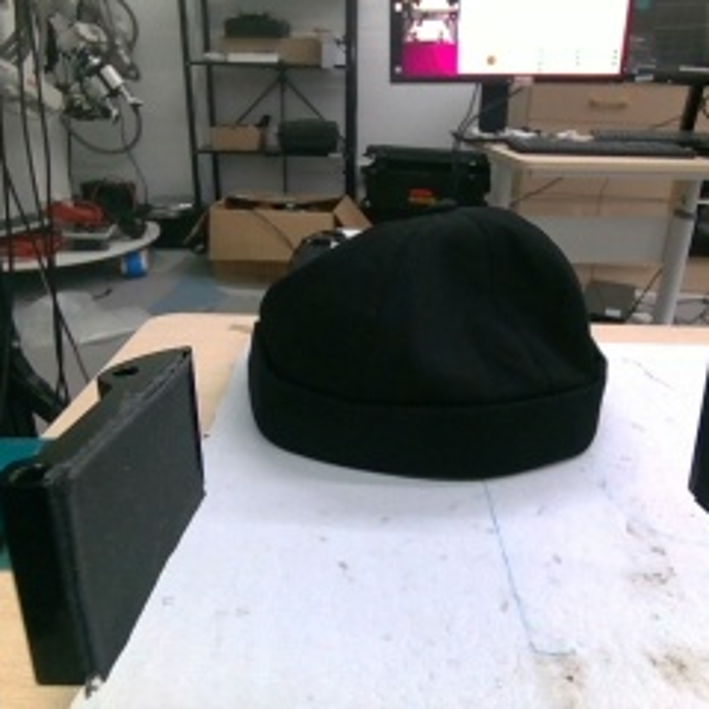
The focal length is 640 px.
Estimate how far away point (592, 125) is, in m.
2.42
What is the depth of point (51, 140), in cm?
255.0
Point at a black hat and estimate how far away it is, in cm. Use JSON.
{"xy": [429, 347], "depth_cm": 27.4}
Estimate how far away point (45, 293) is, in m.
2.31
